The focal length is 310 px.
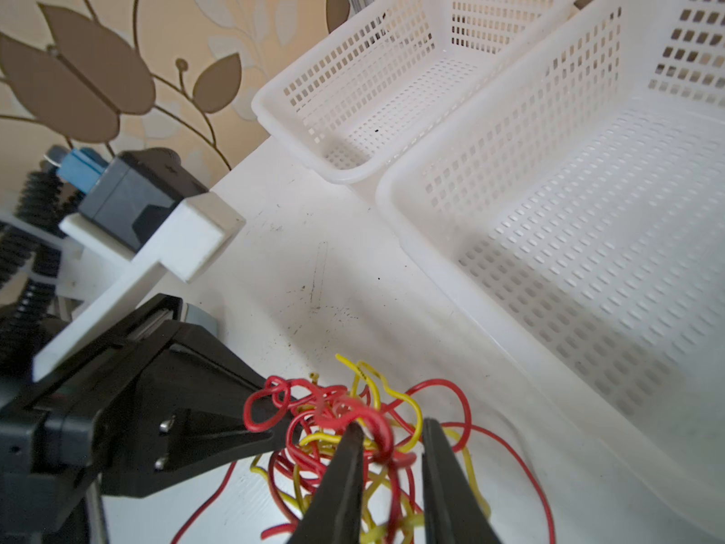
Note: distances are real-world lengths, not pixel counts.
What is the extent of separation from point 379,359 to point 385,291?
0.07m

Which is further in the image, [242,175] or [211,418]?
[242,175]

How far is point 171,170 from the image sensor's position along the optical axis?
0.14m

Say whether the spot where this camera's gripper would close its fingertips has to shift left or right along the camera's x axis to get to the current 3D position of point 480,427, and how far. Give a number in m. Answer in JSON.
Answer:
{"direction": "right", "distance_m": 0.082}

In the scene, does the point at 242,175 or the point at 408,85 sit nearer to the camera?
the point at 408,85

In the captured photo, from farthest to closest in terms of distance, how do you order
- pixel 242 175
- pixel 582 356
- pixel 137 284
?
pixel 242 175
pixel 582 356
pixel 137 284

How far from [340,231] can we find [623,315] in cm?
29.2

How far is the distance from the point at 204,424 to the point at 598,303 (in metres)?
0.28

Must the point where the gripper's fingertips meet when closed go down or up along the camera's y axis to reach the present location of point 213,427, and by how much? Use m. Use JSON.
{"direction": "down", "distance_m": 0.031}

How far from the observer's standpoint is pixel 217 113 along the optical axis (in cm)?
56.9

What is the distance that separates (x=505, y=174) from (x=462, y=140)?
6.8 centimetres

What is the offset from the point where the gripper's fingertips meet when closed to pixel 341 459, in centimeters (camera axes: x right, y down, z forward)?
(-1.3, -0.5, -1.8)

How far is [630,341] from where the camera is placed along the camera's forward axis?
0.21 m

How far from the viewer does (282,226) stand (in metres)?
0.43

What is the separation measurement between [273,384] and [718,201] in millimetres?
368

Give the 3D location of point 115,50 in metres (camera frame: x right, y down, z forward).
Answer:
(-0.345, -0.292, 0.459)

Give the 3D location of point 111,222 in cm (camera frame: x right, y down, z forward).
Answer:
(-9.4, -1.8, 12.5)

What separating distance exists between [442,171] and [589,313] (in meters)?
0.16

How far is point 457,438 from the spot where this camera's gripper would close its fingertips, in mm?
162

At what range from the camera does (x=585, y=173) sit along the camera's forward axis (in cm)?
28.6

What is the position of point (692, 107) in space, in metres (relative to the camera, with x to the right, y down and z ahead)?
(0.325, -0.152, 0.265)

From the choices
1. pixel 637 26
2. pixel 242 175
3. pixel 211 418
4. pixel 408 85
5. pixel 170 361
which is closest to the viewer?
pixel 170 361

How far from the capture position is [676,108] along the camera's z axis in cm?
27.5

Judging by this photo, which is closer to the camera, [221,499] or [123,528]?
[221,499]

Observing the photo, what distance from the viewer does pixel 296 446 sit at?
0.16m

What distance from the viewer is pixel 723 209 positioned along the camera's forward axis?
0.22 meters

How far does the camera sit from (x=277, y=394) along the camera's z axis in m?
0.17
